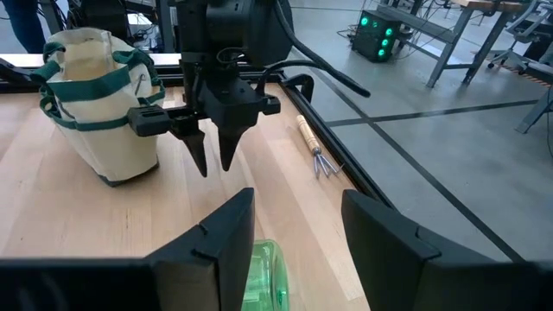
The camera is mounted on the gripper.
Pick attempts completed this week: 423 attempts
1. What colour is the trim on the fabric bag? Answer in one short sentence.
The trim is dark green.
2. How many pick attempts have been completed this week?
423 attempts
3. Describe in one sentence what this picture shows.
Black robot grippers are over a wooden tabletop that holds a pale fabric bag, a small hand rake and a clear green object, with a grey floor beyond.
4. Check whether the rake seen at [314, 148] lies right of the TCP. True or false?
true
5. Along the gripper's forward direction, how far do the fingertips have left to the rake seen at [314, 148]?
approximately 0.355 m
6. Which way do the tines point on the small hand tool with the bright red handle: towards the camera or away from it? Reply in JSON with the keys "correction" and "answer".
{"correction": "The handle is not bright red; it is a light wood colour.", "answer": "towards the camera"}
